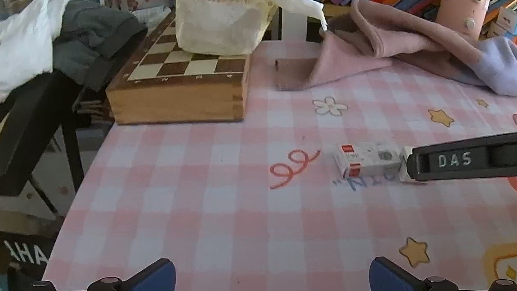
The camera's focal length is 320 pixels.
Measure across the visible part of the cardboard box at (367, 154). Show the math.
Physical size ≈ 3.2 cm
Endpoints: (366, 141), (369, 176)
Apparent size = sqrt((369 - 366)^2 + (176 - 141)^2) = 35 px
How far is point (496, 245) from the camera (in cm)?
22.2
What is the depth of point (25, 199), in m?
0.841
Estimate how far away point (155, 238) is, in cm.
22.6
